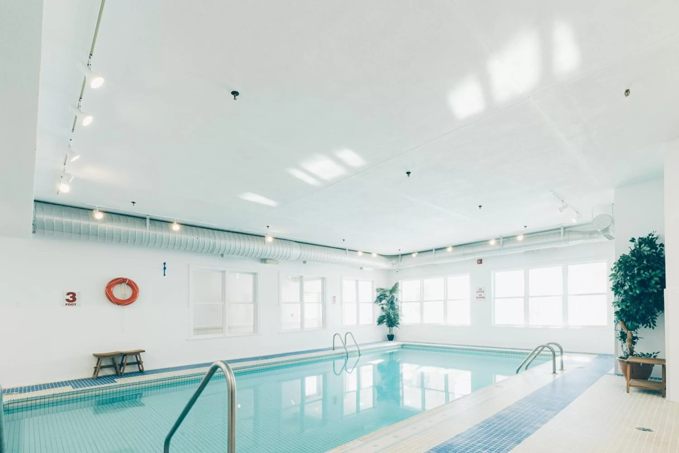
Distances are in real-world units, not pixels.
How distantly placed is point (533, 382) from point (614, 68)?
181 inches

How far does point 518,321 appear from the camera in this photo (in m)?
10.4

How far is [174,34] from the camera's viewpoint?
2443mm

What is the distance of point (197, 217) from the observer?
732cm

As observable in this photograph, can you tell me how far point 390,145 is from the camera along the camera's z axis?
13.7 feet

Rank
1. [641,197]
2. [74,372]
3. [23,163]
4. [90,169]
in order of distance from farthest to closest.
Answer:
[74,372] → [641,197] → [90,169] → [23,163]

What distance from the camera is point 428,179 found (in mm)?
5281

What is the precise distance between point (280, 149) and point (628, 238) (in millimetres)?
5137

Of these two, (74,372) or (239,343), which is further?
(239,343)

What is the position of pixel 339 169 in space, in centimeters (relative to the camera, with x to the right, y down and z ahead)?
(0, -71, 489)

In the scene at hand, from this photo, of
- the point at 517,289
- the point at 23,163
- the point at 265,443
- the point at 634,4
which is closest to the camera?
the point at 634,4

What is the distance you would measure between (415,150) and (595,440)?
3.12 meters

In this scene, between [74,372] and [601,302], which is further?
[601,302]

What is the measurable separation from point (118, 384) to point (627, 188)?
8.42 m

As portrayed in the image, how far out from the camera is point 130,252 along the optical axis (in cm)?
773

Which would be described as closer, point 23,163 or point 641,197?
point 23,163

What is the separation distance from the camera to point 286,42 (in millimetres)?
2537

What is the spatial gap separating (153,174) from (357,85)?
3214 mm

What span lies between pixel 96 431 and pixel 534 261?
9.73 metres

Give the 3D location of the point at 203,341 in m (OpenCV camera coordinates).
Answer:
(-2.95, 2.50, 8.55)

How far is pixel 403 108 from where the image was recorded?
341cm

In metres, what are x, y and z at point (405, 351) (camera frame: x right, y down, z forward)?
(1.92, 3.65, 11.48)

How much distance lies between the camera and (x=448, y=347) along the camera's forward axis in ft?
35.5
